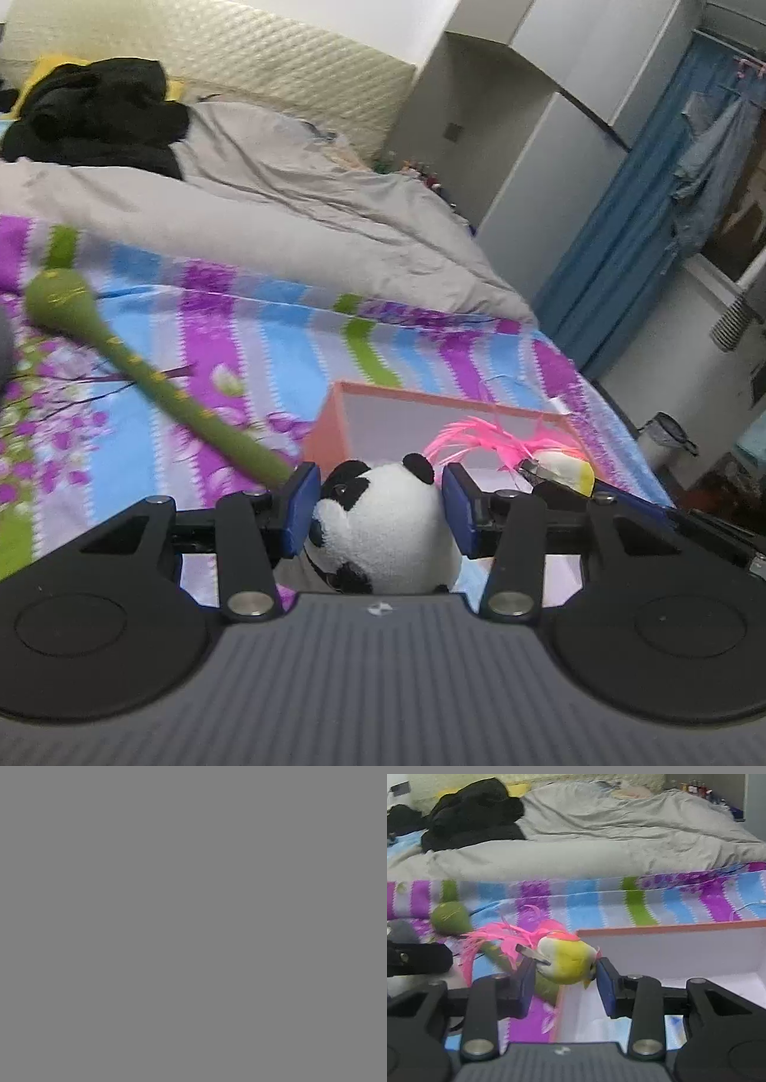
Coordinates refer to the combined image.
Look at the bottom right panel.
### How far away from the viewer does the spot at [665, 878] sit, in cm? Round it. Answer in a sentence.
The depth is 71 centimeters.

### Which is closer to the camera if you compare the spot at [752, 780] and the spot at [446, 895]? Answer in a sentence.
The closer one is the spot at [446, 895].

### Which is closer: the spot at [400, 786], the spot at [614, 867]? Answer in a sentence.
I'd say the spot at [614, 867].

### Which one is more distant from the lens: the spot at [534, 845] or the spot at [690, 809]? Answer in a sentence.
It's the spot at [690, 809].

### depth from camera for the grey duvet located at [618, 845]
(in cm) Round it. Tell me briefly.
76 centimeters, roughly.

